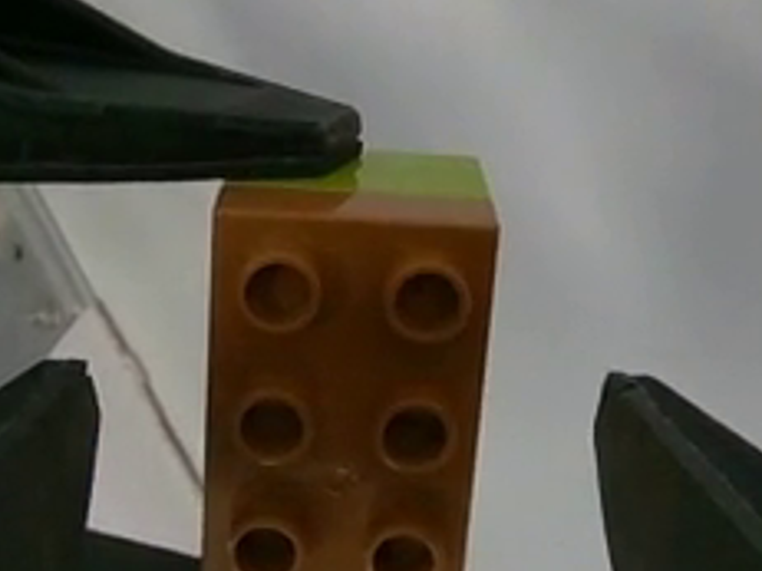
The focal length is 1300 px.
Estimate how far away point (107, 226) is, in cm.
50.1
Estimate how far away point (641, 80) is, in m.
0.36
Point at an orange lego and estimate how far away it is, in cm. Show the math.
Position in the image: (354, 278)
Endpoints: (210, 421), (477, 432)
Apparent size = sqrt((477 - 210)^2 + (432 - 421)^2) = 267 px
Real size ≈ 3.1 cm
Distance = focal length * real size / apparent size = 1300 * 3.1 / 267 = 15.1 cm
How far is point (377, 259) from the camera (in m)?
0.14
